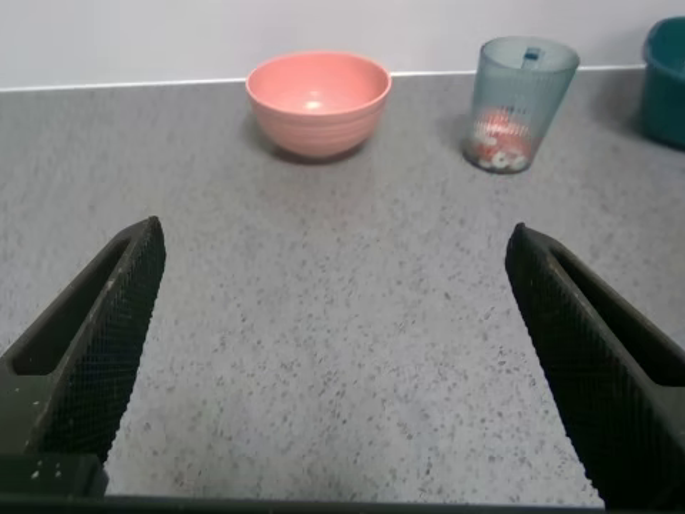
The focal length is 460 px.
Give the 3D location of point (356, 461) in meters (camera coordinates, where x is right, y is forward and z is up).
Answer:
(0.007, 0.270, -0.119)

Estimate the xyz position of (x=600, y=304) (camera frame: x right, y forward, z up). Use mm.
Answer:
(51, 98, -10)

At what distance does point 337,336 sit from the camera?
13.09 inches

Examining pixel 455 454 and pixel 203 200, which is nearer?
pixel 455 454

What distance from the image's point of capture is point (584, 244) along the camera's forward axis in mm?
414

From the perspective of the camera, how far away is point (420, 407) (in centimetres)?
29.7

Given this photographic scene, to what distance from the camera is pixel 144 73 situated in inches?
23.93

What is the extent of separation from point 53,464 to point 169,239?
0.362 metres

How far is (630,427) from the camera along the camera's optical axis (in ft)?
0.265

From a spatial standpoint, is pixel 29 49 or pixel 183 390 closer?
pixel 183 390

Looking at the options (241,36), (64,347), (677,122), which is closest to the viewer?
(64,347)

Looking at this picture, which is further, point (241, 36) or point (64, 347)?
point (241, 36)

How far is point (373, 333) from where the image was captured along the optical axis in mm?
336

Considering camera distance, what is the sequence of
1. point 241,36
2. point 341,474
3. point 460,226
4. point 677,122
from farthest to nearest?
point 241,36
point 677,122
point 460,226
point 341,474

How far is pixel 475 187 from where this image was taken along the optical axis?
46.8 cm

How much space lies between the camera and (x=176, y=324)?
13.03 inches

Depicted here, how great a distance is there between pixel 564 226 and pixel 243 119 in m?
0.369

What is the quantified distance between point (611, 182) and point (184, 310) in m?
0.425

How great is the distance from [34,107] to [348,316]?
0.522 meters

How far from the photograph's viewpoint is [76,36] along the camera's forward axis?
56.7cm

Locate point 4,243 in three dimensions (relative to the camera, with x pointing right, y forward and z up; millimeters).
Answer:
(-304, 384, 12)

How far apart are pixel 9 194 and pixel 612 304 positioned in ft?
1.712

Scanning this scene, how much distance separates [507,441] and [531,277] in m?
0.207
